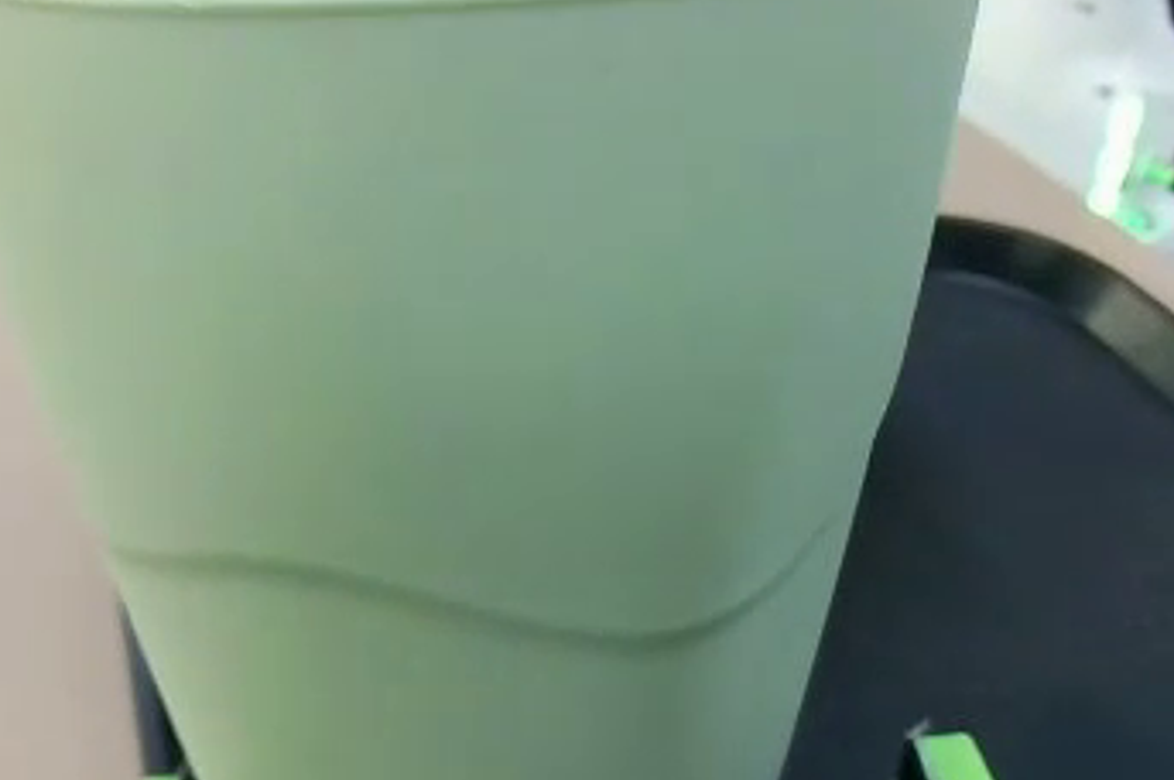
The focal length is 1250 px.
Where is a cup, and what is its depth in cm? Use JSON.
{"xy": [453, 131], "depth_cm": 6.1}
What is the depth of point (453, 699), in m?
0.092
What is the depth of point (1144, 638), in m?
0.218
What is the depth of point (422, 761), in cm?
9.8
